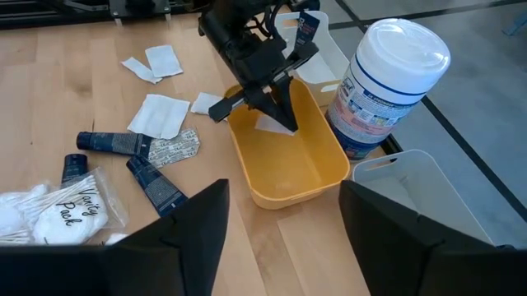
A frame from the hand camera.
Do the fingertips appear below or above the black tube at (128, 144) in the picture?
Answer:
In the picture, the fingertips are below the black tube at (128, 144).
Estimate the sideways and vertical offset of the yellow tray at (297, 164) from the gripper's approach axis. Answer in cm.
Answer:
Shift 4.8 cm right and 13.3 cm down.
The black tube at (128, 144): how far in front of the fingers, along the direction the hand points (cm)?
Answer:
About 30.2 cm along the axis.
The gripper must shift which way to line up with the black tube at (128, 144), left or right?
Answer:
My answer: left.
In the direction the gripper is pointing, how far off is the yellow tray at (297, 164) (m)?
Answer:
Still 0.317 m.
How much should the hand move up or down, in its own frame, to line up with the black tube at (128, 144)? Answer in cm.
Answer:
Go 9.1 cm down.
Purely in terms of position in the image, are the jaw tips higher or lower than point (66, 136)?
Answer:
In the image, the jaw tips appear lower than point (66, 136).
